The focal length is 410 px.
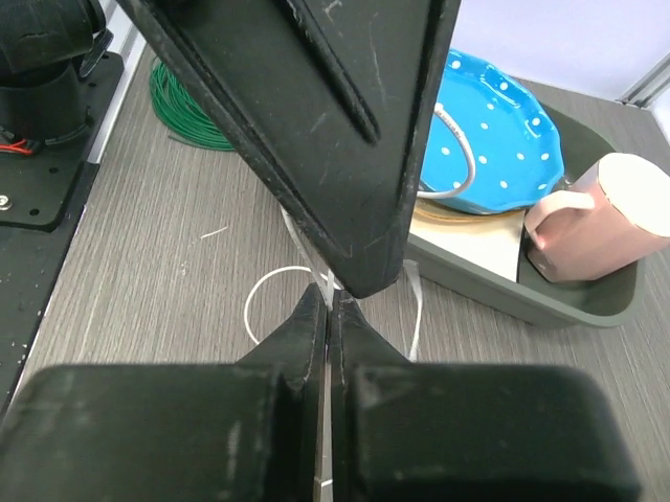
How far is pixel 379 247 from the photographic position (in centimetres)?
9.4

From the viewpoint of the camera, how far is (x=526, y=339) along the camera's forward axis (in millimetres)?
360

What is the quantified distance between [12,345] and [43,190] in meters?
0.116

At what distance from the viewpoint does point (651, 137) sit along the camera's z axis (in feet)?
1.919

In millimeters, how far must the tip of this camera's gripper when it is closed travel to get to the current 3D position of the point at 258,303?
177

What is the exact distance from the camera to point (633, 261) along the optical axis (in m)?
0.353

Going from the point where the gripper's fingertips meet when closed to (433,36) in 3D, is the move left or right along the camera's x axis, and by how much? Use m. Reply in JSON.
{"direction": "right", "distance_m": 0.021}

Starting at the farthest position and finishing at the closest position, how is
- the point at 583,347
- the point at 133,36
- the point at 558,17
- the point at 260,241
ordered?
the point at 558,17
the point at 133,36
the point at 583,347
the point at 260,241

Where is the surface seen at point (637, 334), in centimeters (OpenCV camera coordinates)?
(29.3, 8.2, 39.5)

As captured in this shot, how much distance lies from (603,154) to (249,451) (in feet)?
1.683

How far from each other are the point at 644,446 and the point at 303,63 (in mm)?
421

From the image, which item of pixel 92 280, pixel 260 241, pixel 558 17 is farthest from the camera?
pixel 558 17

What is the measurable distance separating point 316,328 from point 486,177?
0.298 metres

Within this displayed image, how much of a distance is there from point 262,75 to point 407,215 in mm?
43

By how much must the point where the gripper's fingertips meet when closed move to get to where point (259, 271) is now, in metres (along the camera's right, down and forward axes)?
(-0.059, -0.001, 0.179)

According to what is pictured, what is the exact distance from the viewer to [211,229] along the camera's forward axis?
33.6 cm

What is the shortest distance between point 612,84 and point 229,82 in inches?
30.94

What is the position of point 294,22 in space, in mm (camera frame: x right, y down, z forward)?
(-7, -38, 68)

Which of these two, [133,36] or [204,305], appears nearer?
[204,305]

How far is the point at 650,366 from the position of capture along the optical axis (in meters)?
0.380

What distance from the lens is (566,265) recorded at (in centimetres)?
36.1

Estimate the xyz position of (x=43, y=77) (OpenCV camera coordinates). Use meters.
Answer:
(-0.199, -0.117, 0.275)

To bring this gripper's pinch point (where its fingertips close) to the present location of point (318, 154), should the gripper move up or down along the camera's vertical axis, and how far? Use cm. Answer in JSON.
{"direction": "up", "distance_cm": 3.7}

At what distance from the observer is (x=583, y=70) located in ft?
2.085

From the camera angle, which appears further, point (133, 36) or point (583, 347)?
point (133, 36)

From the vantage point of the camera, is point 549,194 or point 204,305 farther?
point 549,194

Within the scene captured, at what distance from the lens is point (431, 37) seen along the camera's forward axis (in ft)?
0.253
